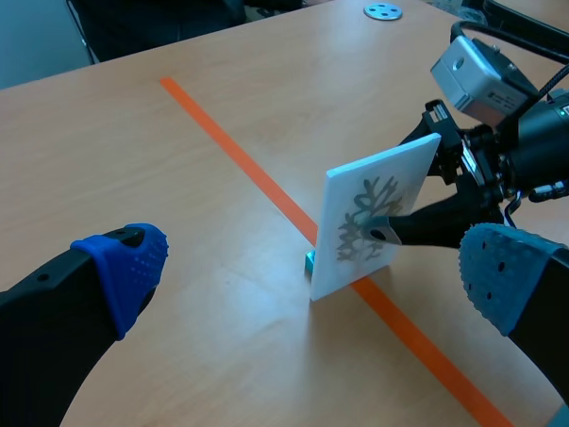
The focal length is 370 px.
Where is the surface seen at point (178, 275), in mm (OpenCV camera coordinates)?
(-97, 57, 338)

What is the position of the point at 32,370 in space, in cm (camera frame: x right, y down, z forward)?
(-4.8, 3.0, 6.9)

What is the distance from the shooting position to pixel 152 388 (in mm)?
277

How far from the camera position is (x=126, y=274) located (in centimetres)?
9.5

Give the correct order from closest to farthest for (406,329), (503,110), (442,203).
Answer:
(503,110) < (442,203) < (406,329)

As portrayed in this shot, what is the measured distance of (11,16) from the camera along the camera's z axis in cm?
83.4

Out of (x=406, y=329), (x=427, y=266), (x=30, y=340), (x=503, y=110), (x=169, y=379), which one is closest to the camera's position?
(x=30, y=340)

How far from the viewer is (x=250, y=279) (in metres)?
0.338

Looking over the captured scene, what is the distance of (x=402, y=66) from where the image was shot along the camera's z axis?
56.9 centimetres

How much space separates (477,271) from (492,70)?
0.151m

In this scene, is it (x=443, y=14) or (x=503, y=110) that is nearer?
(x=503, y=110)

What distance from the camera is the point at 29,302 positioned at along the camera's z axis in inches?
2.68

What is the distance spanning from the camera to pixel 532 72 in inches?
23.64

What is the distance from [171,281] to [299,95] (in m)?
0.314

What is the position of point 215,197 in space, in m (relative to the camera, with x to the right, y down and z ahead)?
(-0.074, -0.017, 0.397)

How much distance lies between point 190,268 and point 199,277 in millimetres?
14

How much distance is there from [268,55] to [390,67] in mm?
187

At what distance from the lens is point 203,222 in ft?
1.234

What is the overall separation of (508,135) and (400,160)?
0.223 ft

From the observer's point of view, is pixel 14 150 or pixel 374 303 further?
pixel 14 150

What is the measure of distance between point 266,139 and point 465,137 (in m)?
0.249

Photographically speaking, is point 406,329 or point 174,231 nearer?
point 406,329

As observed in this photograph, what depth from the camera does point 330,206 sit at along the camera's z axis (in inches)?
9.75
